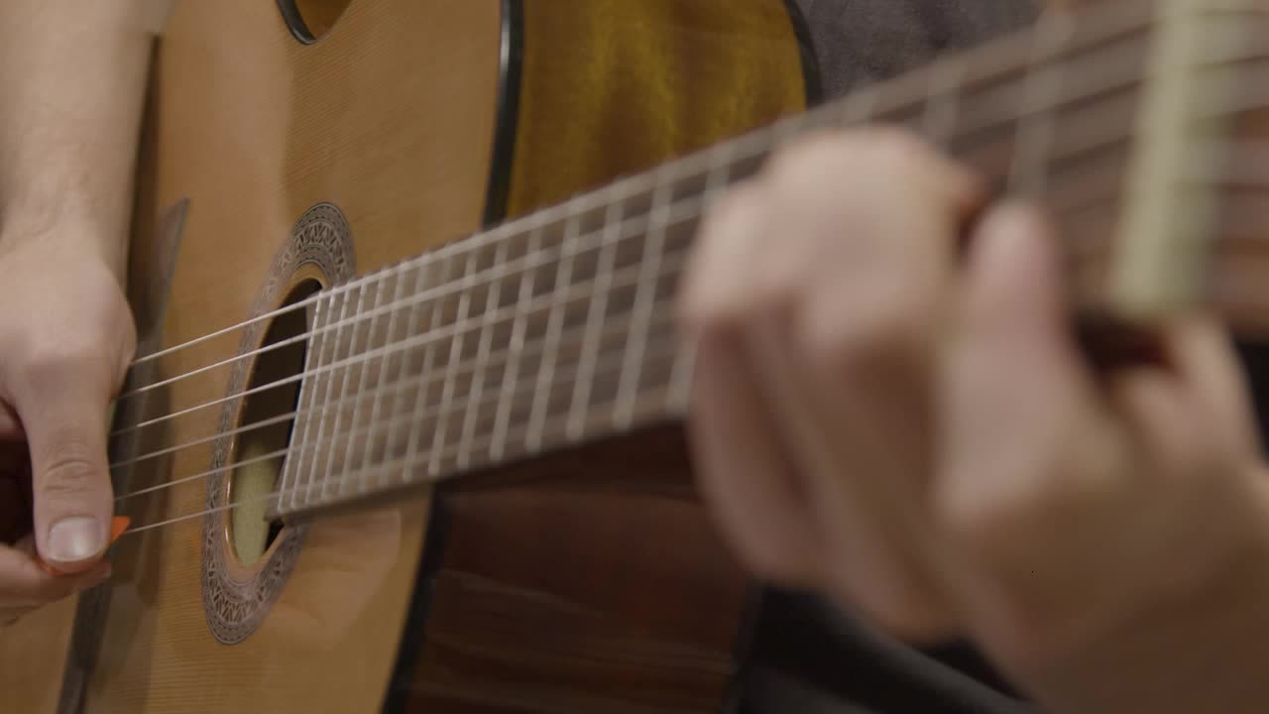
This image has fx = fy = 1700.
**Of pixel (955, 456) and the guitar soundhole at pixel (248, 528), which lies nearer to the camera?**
pixel (955, 456)

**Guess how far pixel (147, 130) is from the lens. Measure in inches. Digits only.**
24.6

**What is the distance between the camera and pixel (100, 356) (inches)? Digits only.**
21.1

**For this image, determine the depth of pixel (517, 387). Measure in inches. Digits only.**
15.0

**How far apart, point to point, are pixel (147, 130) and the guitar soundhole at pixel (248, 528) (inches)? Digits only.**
7.7

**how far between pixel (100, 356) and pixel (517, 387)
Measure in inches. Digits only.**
8.3

